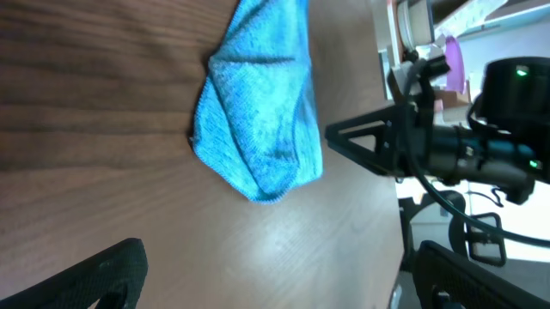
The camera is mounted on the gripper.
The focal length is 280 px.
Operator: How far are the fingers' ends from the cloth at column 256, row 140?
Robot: 14.1 cm
